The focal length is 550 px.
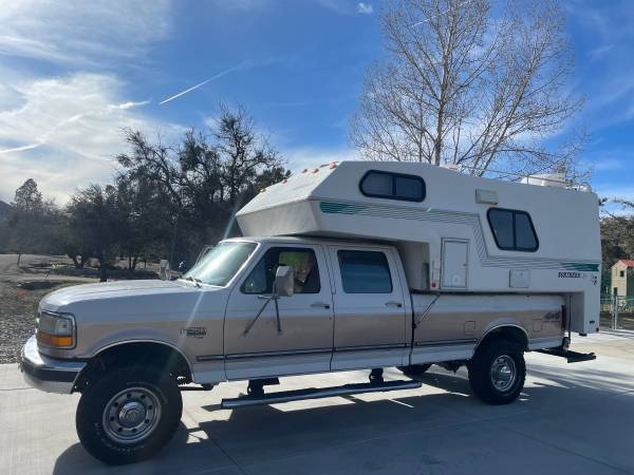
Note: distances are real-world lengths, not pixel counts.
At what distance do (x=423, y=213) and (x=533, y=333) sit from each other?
101 inches

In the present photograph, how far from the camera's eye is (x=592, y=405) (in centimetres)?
736

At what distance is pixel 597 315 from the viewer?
8047mm

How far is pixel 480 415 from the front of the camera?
6.74 metres

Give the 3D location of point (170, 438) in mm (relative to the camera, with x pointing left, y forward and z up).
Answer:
(1342, 5078, -1846)

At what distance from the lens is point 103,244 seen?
30859 mm

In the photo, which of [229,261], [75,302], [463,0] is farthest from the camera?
[463,0]

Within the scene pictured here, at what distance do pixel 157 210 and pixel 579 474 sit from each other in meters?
25.5

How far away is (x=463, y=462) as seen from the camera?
5117 millimetres

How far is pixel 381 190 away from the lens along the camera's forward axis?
6391 mm

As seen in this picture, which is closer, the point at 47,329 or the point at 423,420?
the point at 47,329

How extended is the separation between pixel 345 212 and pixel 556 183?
3888 mm

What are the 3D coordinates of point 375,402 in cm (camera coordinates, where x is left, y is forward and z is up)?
(-77, 723, -216)

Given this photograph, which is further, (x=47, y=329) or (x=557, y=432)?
(x=557, y=432)

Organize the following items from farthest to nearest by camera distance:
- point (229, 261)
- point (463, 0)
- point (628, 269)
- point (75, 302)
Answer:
point (628, 269), point (463, 0), point (229, 261), point (75, 302)

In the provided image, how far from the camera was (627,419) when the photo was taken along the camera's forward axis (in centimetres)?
674

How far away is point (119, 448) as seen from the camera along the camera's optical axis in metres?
4.84

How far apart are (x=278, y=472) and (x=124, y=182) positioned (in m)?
27.2

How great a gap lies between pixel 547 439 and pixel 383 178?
10.9ft

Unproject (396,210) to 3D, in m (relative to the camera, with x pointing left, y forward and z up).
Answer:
(-0.92, 6.39, 0.31)

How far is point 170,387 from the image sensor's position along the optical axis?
505 cm

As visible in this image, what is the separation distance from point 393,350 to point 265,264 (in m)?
1.90

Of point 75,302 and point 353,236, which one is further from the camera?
point 353,236
